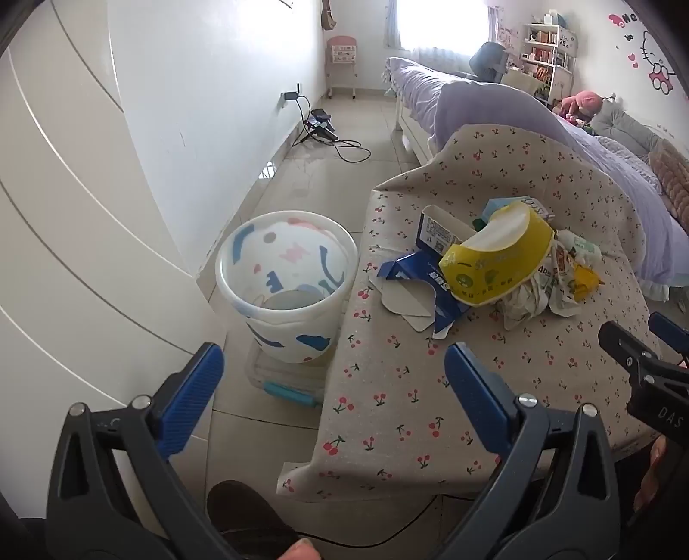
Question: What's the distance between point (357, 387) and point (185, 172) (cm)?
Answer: 58.1 centimetres.

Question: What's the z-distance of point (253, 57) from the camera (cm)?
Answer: 71.6 centimetres.

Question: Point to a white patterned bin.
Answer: (286, 280)

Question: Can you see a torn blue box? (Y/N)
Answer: Y.

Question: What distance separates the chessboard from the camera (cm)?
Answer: I don't see the chessboard anywhere in the frame.

